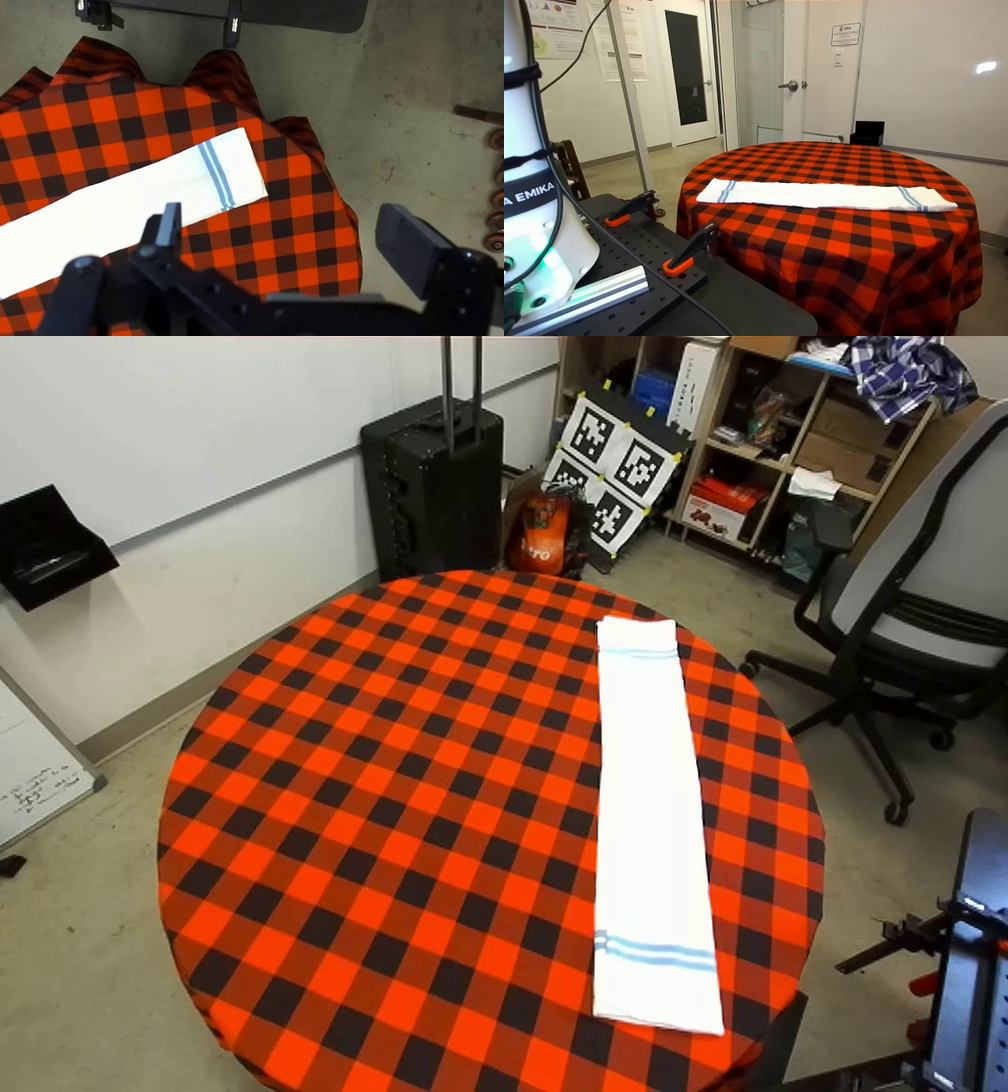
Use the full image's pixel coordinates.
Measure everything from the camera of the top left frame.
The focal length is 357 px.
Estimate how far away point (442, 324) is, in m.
0.08
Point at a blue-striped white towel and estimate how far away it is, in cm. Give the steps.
Location: (93, 216)
Endpoints: (78, 190), (103, 256)
Apparent span = sqrt((103 - 78)**2 + (256 - 190)**2) = 71 px
Real span ~ 14.1 cm
Distance from the camera = focal length * real span / apparent span = 357 * 14.1 / 71 = 70.9 cm
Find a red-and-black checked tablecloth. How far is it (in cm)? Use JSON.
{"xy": [300, 203], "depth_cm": 67.7}
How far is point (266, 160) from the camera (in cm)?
64.9
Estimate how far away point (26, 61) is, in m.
1.35
